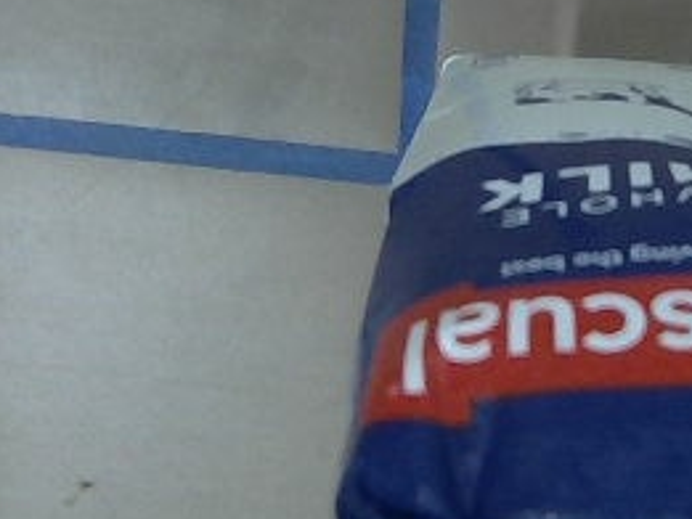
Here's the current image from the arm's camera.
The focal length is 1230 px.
Q1. So how far away from us is point column 157, row 215 in this picture?
A) 376mm
B) 639mm
A1. A

Q2. Please report the distance between the lens and point column 658, row 3.
A) 330mm
B) 580mm
C) 1021mm
A2. A

Q3. Quick sanity check: point column 581, row 104 more than 100mm out from the camera?
A) No
B) Yes
A3. B

Q4. What is the distance between the camera and point column 274, row 417?
A) 181mm
B) 388mm
A4. B

Q5. Give the depth of point column 253, row 279 relative to the camera.
A) 376mm
B) 771mm
C) 1580mm
A5. A

